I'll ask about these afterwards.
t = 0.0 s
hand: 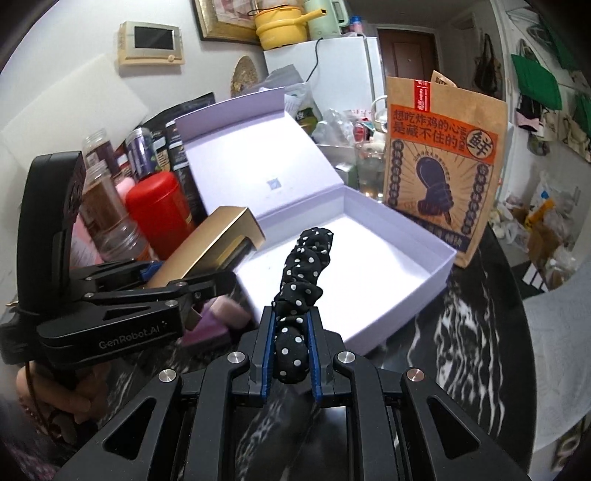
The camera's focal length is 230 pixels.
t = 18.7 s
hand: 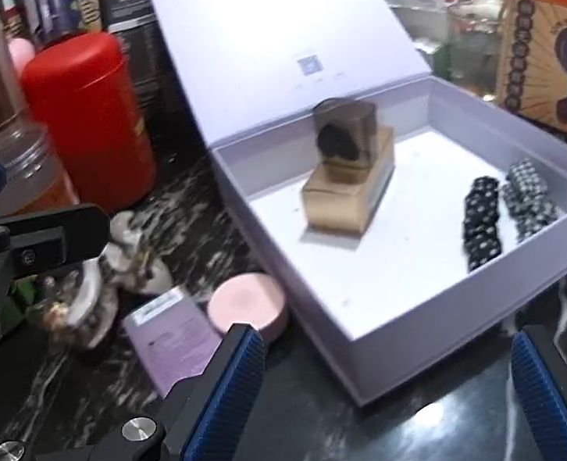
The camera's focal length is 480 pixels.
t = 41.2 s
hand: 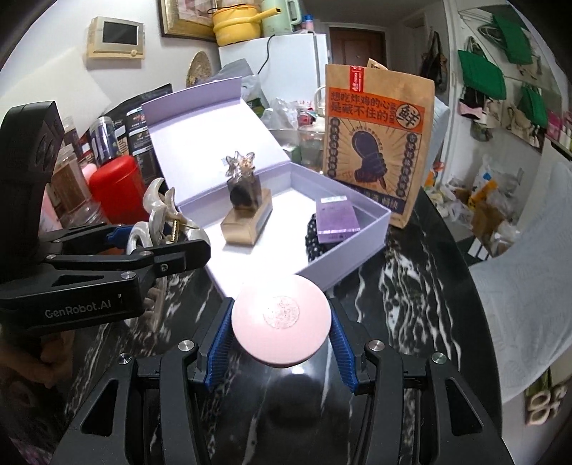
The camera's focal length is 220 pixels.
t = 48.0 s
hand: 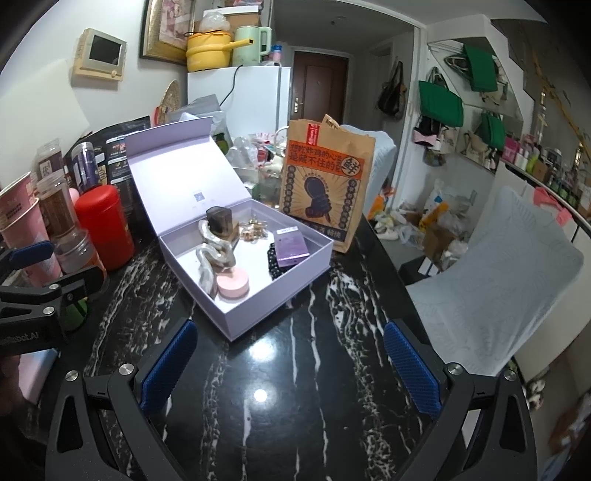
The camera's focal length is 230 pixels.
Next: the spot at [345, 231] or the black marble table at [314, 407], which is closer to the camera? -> The black marble table at [314, 407] sits closer.
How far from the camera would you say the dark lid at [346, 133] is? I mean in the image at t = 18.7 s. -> Somewhere near 33.2 cm.
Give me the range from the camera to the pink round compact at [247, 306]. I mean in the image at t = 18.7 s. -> That's 29.8 cm.
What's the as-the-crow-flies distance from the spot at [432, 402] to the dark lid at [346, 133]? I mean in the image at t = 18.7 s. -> 19.0 cm or so.
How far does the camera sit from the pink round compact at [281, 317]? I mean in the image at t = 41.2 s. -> Somewhere near 10.1 cm.
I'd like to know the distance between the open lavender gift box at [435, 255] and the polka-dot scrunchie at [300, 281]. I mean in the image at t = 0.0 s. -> Close to 20.7 cm.
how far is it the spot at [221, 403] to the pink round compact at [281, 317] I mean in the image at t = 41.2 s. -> ~14.0 cm
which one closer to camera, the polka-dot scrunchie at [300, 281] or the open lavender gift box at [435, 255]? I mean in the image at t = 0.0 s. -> the polka-dot scrunchie
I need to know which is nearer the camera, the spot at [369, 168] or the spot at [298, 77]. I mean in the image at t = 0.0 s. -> Should be the spot at [369, 168].
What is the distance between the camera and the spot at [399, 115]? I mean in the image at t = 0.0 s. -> Roughly 21.5 cm from the viewpoint.
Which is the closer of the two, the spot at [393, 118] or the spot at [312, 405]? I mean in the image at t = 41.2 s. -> It's the spot at [312, 405].
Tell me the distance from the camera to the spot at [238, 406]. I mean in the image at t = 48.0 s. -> Looks like 21.0 cm.
